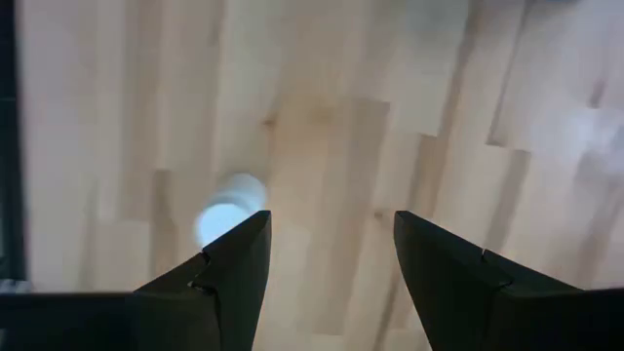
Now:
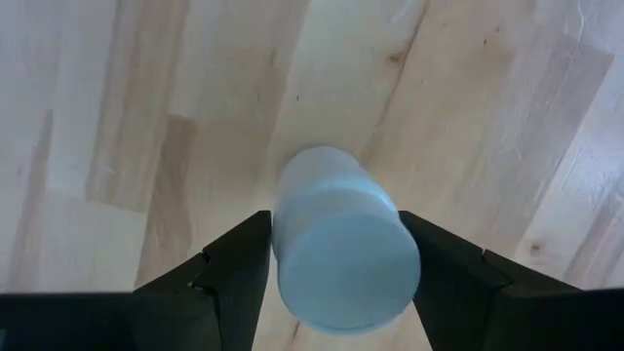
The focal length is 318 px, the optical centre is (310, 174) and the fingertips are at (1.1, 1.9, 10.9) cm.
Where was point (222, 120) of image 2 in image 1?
[184, 167]
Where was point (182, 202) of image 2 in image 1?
[168, 215]
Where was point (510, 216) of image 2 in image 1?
[357, 200]
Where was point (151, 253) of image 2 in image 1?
[155, 245]
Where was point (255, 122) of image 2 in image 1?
[201, 165]
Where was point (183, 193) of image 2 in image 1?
[168, 209]
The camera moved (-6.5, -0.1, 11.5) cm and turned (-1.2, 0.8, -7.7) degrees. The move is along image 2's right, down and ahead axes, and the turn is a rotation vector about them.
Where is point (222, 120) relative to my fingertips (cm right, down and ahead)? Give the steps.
Same point in image 1: (184, 167)
Lens distortion: small
With the camera's turn undone = (184, 167) rotated by (1.2, -0.8, 7.7) degrees = (181, 143)
Shift in x = 181 - 222 = -41 px
Pixels from centre = 181 - 310 = -129 px
Depth = (focal length · move right - pixels from centre · move ahead) / shift = (318 · (-6.5) - (-129) · 11.5) / (-41) = (-2067 - (-1483.5)) / (-41) = -583.5 / (-41) = 14.2 cm
Right of the camera = (x - centre x) · depth / focal length = (222 - 310) · 14.2 / 318 = -3.9 cm
Down from the camera = (y - centre y) · depth / focal length = (120 - 174) · 14.2 / 318 = -2.4 cm
From the fingertips = (right, down, depth) - fingertips = (-3.9, -2.4, 14.2) - (1.1, 1.9, 10.9) = (-5.0, -4.3, 3.3) cm
If I closed now, would that point be between the fingertips? no
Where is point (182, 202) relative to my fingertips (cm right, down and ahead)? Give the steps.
Same point in image 1: (168, 215)
Lens distortion: small, but there's too little parallax to triangulate reliably
Estimated depth ≈ 14.3 cm
Right of the camera = (x - centre x) · depth / focal length = (182 - 310) · 14.3 / 318 = -5.8 cm
Down from the camera = (y - centre y) · depth / focal length = (202 - 174) · 14.3 / 318 = 1.3 cm
From the fingertips = (right, down, depth) - fingertips = (-5.8, 1.3, 14.3) - (1.1, 1.9, 10.9) = (-6.9, -0.6, 3.4) cm
If I closed now, would that point be between the fingertips? no
